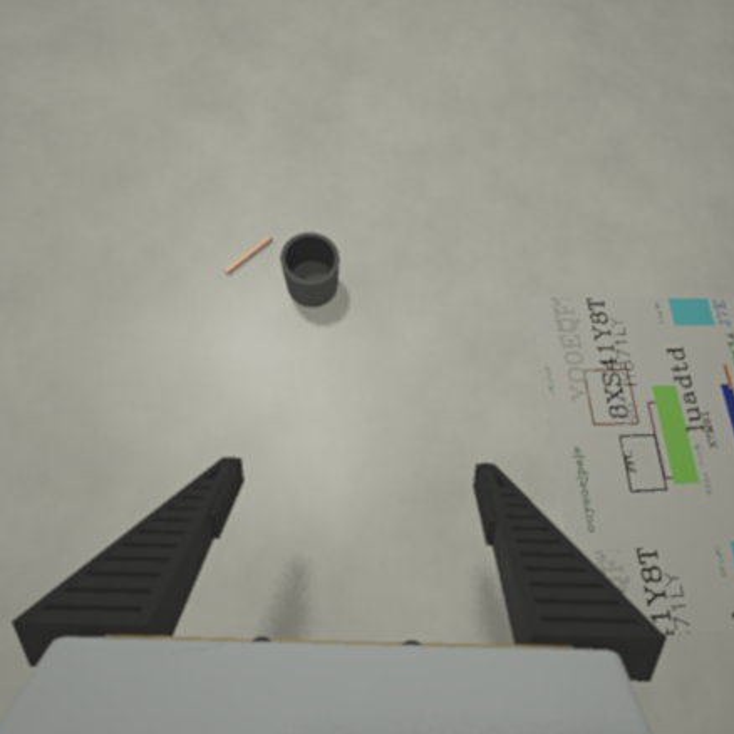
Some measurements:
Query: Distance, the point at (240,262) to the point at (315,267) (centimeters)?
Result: 4.9
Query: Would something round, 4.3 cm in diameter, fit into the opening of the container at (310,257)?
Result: nope
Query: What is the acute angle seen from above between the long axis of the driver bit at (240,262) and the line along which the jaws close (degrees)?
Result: 47
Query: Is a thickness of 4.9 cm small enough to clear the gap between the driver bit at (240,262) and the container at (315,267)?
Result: nope
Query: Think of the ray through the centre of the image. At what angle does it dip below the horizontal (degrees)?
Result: 73
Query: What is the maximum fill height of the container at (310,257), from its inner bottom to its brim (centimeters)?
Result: 3.0
